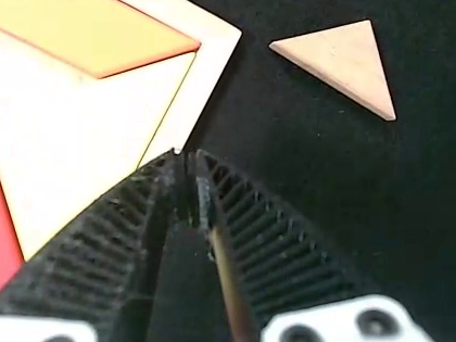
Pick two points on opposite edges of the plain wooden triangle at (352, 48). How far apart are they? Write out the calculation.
Physical size ≈ 2.6 cm
Endpoints: (330, 85), (369, 21)
Size in pixels = sqrt((369 - 330)^2 + (85 - 21)^2) = 75 px
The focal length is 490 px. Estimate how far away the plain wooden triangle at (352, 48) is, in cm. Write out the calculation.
Distance = focal length * physical size / size in pixels = 490 * 2.6 / 75 = 17.0 cm
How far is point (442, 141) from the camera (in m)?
0.18
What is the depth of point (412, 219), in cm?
17.3
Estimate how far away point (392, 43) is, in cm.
17.6
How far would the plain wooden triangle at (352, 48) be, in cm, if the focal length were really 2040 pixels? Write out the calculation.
Distance = focal length * physical size / size in pixels = 2040 * 2.6 / 75 = 70.7 cm
